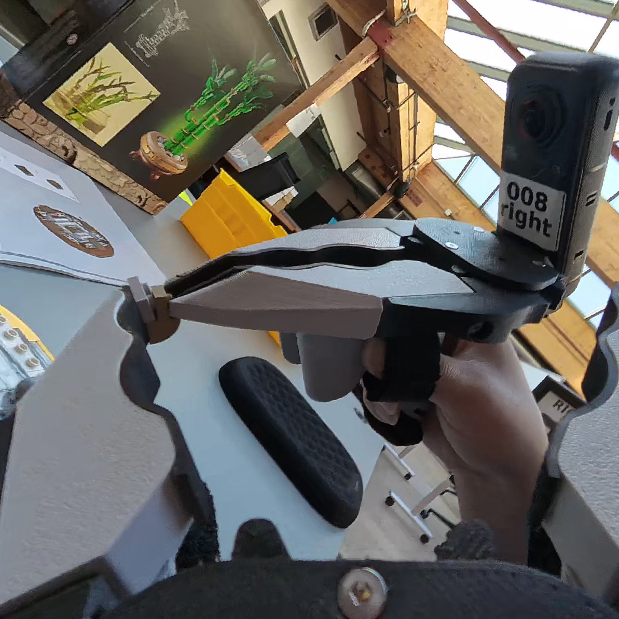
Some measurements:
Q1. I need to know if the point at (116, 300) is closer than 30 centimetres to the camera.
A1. Yes

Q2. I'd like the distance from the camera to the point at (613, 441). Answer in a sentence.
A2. In this image, the depth of the point at (613, 441) is roughly 6.5 centimetres.

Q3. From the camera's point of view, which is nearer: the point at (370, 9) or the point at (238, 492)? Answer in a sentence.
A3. The nearer to the camera, of the point at (370, 9) and the point at (238, 492), is the point at (238, 492).

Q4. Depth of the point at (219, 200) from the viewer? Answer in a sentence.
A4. The range from the camera to the point at (219, 200) is 66.6 centimetres.

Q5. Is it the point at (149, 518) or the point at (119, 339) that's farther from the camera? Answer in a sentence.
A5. Seen from the camera, of the point at (149, 518) and the point at (119, 339) the further one is the point at (119, 339).

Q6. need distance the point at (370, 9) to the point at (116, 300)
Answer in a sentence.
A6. The distance of the point at (370, 9) from the point at (116, 300) is about 592.4 centimetres.

